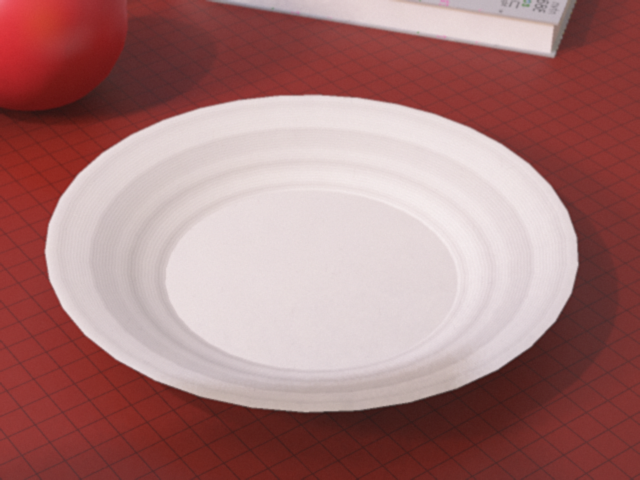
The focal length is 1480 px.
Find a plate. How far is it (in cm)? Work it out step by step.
Position in the image: (311, 253)
Opposite edges: (47, 260), (576, 247)
Size in pixels = √((576 - 47)² + (260 - 247)²) = 529 px
Physical size ≈ 16.8 cm
Distance = focal length · physical size / size in pixels = 1480 · 16.8 / 529 = 47.0 cm
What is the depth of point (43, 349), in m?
0.462
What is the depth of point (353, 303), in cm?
47.6
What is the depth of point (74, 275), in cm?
46.2
